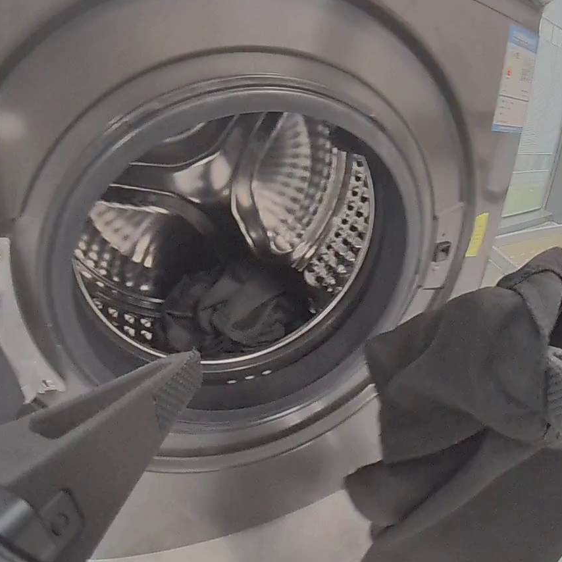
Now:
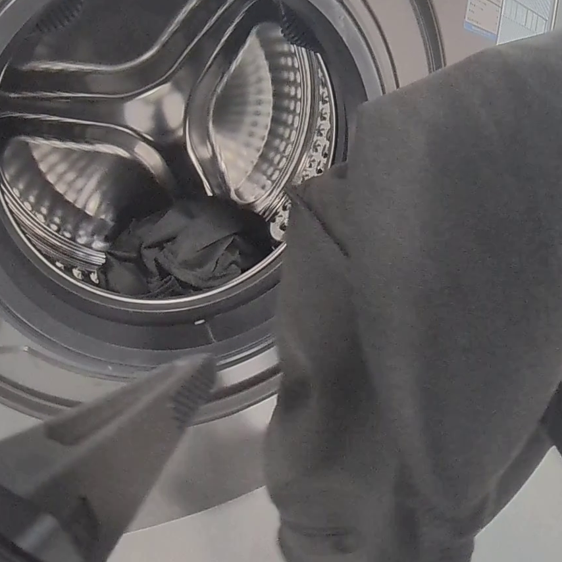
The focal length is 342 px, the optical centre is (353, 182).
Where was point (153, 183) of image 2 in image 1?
[196, 234]
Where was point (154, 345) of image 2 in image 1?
[215, 404]
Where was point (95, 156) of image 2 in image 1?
[145, 215]
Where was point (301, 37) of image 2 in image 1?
[345, 147]
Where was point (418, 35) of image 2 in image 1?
[450, 143]
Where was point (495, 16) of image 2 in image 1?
[522, 110]
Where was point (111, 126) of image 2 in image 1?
[162, 192]
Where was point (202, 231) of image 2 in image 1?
[251, 295]
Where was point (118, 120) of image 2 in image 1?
[168, 187]
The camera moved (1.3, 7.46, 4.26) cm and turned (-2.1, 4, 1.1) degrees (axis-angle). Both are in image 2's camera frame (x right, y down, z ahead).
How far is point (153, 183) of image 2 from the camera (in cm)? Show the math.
Same point in image 1: (196, 234)
Lens distortion: too large to triangulate
Depth by eye ≈ 44.2 cm
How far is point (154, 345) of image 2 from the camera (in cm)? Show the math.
Same point in image 1: (215, 404)
Lens distortion: too large to triangulate
Depth by eye ≈ 24.6 cm
